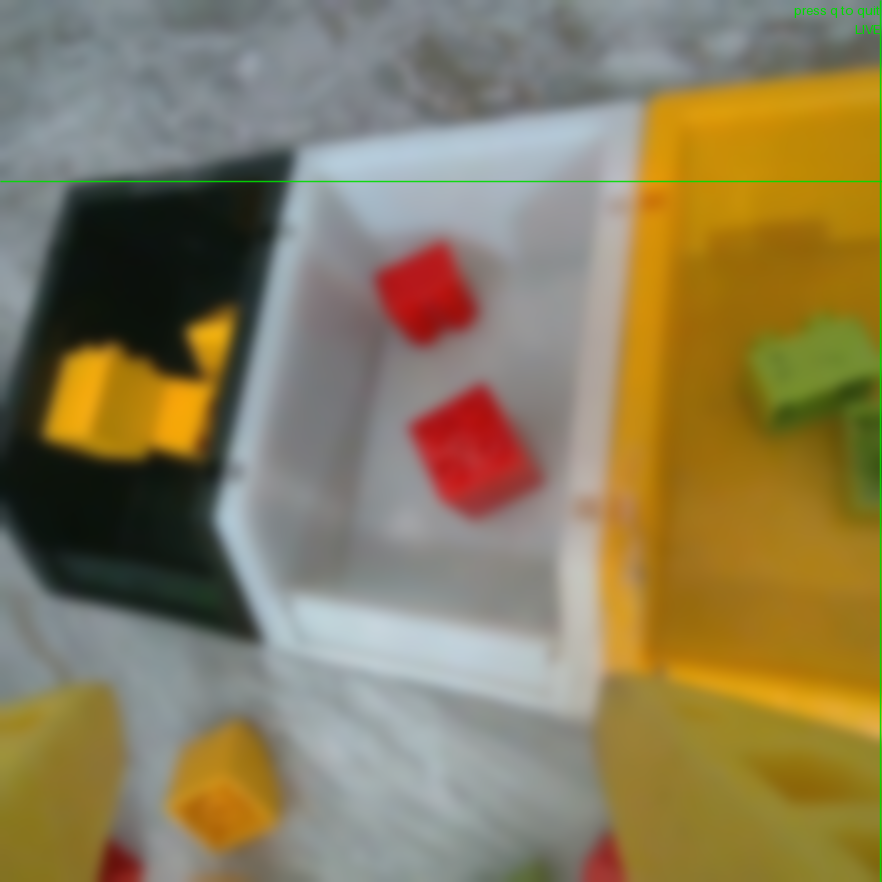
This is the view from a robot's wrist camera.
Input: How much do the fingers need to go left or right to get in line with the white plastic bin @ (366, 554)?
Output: right 0.006m
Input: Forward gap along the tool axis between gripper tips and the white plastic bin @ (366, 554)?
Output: 0.175m
